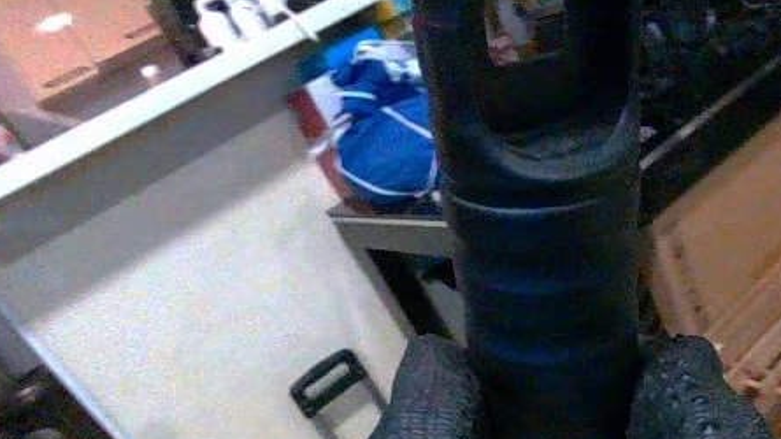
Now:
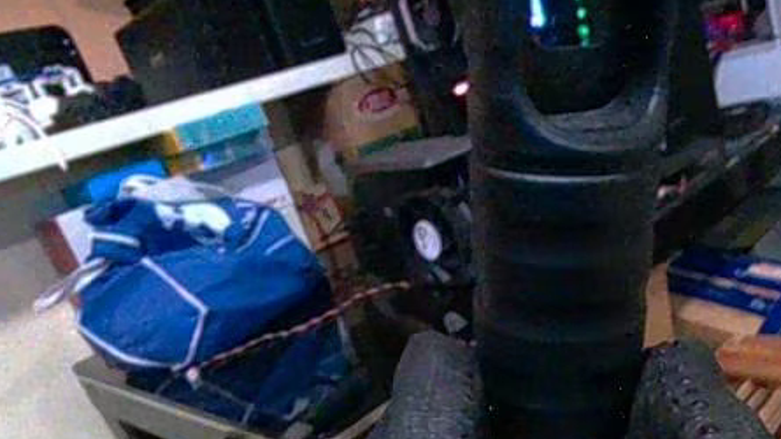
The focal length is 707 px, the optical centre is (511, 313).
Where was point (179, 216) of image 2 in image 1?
[405, 70]
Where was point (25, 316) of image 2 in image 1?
[283, 177]
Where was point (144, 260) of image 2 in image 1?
[384, 109]
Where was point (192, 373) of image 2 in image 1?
[435, 195]
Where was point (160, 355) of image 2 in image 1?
[407, 184]
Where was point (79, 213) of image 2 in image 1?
[325, 78]
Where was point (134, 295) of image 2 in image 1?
[380, 139]
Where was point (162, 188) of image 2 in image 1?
[386, 49]
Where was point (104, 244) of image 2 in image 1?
[351, 100]
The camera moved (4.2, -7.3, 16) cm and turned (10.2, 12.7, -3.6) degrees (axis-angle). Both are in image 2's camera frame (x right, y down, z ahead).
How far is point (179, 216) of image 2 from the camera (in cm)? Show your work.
In image 1: (405, 70)
Lens distortion: small
Corrected for the turn = (405, 70) rotated by (-10.2, -12.7, 3.6) degrees = (257, 184)
Parallax in x = 257 − 179 = 78 px
Pixels from centre = 257 − 511 = -254 px
Depth = (focal length × move right − pixels from centre × move ahead) / parallax = (707 × 4.2 − (-254) × 16) / 78 = (2969.4 − (-4064)) / 78 = 7033.4 / 78 = 90.2 cm
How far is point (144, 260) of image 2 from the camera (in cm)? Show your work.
In image 1: (384, 109)
Lens distortion: small
Corrected for the turn = (384, 109) rotated by (-10.2, -12.7, 3.6) degrees = (230, 219)
Parallax in x = 230 − 144 = 86 px
Pixels from centre = 230 − 511 = -281 px
Depth = (focal length × move right − pixels from centre × move ahead) / parallax = (707 × 4.2 − (-281) × 16) / 86 = (2969.4 − (-4496)) / 86 = 7465.4 / 86 = 86.8 cm
